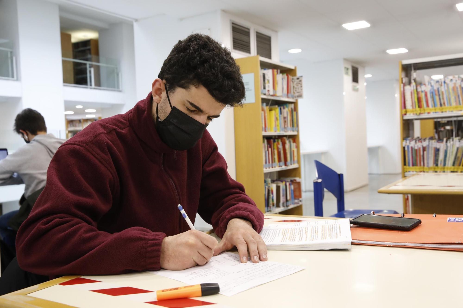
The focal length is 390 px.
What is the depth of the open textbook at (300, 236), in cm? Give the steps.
Opposite edges: (260, 233), (351, 235)
Real size across the view: about 28.3 cm
Size in the image = sqrt((351 - 260)^2 + (235 - 233)^2) = 91 px
Depth = focal length * real size / size in the image = 390 * 28.3 / 91 = 121.3 cm
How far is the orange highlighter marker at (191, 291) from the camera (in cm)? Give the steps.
Opposite edges: (156, 294), (219, 288)
Real size across the view: about 13.0 cm
Size in the image = sqrt((219 - 156)^2 + (294 - 288)^2) = 63 px
Depth = focal length * real size / size in the image = 390 * 13.0 / 63 = 80.5 cm
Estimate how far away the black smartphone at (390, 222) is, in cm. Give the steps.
Opposite edges: (351, 219), (418, 225)
Real size across the view: about 22.2 cm
Size in the image = sqrt((418 - 351)^2 + (225 - 219)^2) = 67 px
Depth = focal length * real size / size in the image = 390 * 22.2 / 67 = 129.2 cm
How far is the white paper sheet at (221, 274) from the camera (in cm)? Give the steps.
Opposite edges: (155, 272), (303, 268)
Real size across the view: about 35.1 cm
Size in the image = sqrt((303 - 155)^2 + (272 - 268)^2) = 148 px
Depth = focal length * real size / size in the image = 390 * 35.1 / 148 = 92.5 cm
